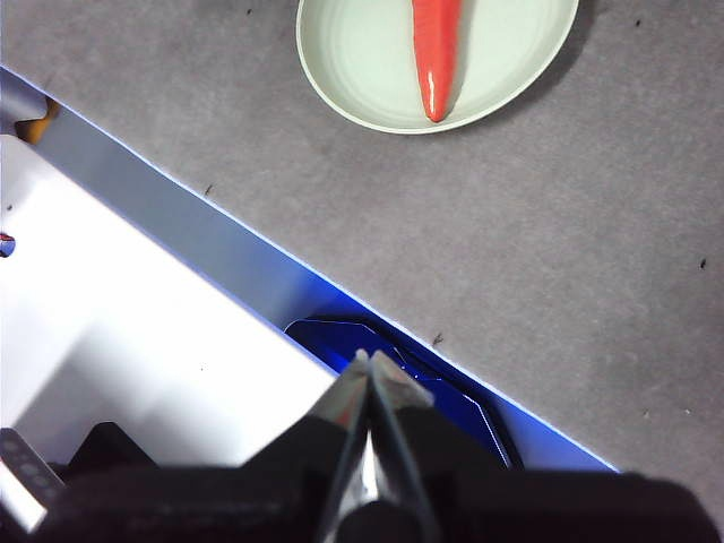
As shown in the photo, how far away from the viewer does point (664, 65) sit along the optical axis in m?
0.328

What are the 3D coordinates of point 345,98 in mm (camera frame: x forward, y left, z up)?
(386, 19, 129)

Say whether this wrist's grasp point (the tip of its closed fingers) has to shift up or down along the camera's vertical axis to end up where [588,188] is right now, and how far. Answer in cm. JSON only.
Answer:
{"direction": "up", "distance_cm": 7.8}

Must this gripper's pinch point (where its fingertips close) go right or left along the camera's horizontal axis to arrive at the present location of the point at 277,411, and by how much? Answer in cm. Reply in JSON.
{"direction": "left", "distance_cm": 6.5}

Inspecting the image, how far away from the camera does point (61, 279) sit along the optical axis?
1.430 feet

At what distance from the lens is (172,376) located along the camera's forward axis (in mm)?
388

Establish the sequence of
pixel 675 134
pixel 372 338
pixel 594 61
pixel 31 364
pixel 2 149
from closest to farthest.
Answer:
pixel 675 134, pixel 594 61, pixel 31 364, pixel 2 149, pixel 372 338

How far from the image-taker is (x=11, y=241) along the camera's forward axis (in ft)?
1.504

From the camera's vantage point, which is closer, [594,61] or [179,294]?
[594,61]

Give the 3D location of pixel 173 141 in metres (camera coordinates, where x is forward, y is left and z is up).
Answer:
(0.429, 0.165, 0.107)

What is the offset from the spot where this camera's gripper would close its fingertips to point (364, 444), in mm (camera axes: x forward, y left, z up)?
(-16, 1, -14)

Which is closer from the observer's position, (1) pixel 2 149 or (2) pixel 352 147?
(2) pixel 352 147

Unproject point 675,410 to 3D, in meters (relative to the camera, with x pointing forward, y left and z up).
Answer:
(0.290, -0.173, -0.080)

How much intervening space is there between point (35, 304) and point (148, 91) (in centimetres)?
20.8

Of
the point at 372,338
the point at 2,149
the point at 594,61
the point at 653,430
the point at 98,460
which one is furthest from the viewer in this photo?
the point at 372,338

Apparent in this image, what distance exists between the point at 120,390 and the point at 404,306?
0.766 feet

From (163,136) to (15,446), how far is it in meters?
0.257

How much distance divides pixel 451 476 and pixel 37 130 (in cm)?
182.3

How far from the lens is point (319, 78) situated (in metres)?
0.389

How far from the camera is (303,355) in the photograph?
1.203 ft

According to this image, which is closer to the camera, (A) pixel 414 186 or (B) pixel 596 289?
(B) pixel 596 289

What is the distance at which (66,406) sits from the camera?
1.345 ft

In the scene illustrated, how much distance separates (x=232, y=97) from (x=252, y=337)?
0.199m

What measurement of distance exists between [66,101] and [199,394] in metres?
0.308

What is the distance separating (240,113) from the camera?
416mm

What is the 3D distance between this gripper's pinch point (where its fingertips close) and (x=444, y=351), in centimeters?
20.7

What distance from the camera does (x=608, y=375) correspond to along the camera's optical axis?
0.995 feet
